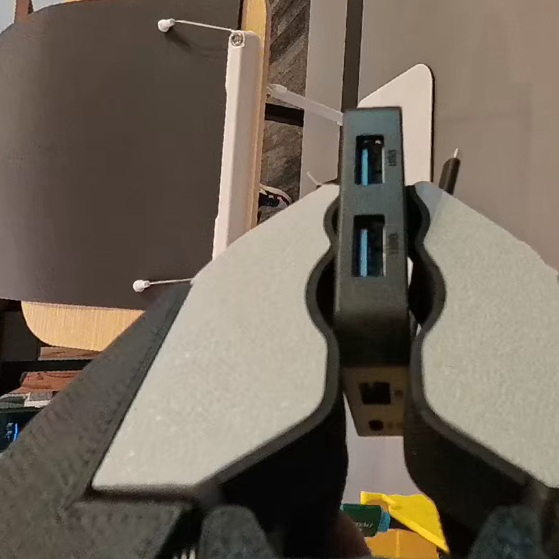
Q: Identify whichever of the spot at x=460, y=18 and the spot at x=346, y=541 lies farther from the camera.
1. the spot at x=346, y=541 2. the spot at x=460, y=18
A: 2
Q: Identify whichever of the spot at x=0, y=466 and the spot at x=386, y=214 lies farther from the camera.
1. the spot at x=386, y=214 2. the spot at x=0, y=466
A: 1
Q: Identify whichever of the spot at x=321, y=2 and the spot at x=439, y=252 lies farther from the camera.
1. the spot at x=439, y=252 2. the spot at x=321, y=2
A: 2
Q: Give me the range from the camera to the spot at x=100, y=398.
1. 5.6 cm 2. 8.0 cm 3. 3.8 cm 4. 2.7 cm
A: 2
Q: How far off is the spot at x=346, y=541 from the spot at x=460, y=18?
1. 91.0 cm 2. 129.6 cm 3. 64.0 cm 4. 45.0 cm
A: 4
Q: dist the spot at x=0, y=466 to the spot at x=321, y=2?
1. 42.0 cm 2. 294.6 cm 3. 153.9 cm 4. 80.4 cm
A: 4
